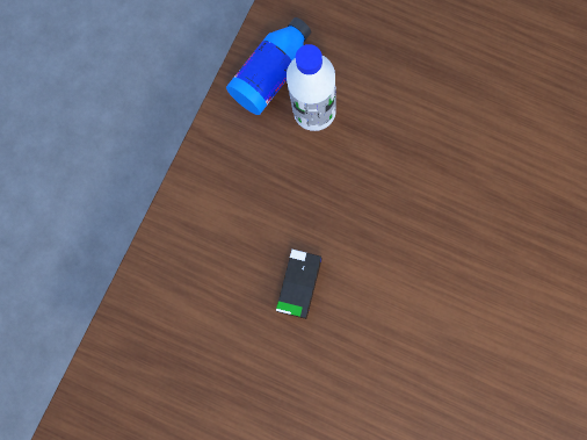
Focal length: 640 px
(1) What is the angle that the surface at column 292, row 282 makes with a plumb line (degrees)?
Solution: 90
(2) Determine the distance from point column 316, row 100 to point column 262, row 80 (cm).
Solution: 9.7
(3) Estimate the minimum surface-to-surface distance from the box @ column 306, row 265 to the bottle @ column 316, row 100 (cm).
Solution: 16.7
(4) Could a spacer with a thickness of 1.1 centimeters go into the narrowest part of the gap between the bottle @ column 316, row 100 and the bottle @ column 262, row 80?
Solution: yes
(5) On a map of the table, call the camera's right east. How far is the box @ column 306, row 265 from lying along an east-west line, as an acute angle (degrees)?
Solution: 75
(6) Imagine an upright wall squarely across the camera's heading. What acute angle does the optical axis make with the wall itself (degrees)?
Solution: 14
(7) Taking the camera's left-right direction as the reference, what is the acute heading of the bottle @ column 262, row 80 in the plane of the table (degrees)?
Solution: 53
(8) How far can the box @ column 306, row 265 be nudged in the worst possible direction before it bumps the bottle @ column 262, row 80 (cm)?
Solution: 18.6
